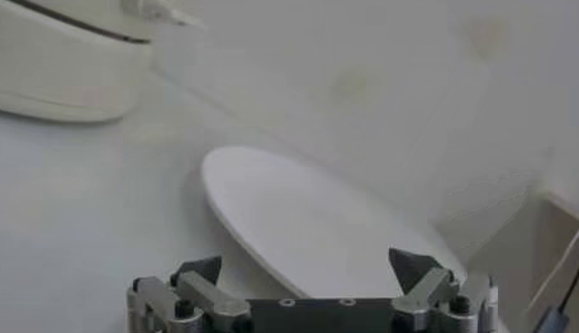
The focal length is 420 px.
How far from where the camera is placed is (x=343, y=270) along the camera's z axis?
369 mm

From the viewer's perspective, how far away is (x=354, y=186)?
734mm

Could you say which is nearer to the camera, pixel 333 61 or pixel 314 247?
pixel 314 247

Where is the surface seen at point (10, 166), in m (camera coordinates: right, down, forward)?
(-0.183, 0.000, 0.271)

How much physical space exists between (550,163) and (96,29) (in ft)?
2.48

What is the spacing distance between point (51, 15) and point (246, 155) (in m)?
0.22

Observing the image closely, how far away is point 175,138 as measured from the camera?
47.7 centimetres

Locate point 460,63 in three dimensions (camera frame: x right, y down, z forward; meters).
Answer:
(0.291, -0.174, 0.707)

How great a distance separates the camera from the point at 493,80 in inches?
28.04

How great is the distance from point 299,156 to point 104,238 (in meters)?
0.47

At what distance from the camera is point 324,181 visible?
0.53 m

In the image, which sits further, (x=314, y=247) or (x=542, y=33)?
(x=542, y=33)

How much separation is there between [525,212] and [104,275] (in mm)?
760

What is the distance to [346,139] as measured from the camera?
0.74 metres

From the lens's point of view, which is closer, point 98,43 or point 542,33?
point 98,43

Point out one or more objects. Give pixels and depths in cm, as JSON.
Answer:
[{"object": "flat white plate", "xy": [323, 220], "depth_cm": 45.7}]

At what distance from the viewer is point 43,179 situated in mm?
279

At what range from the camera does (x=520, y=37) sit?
695mm
